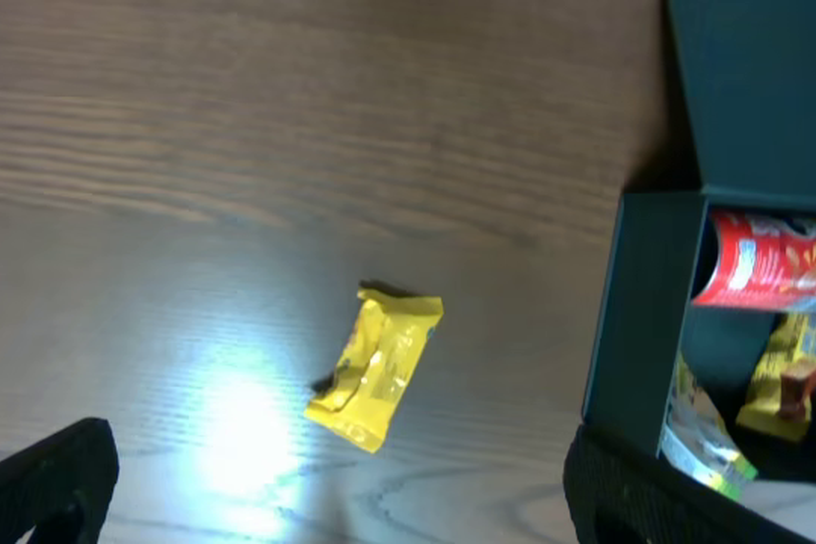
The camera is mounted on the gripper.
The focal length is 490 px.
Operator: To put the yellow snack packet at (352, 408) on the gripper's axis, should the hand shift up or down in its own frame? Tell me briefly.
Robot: Move down.
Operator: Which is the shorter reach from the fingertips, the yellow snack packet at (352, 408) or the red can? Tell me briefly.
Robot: My pick is the yellow snack packet.
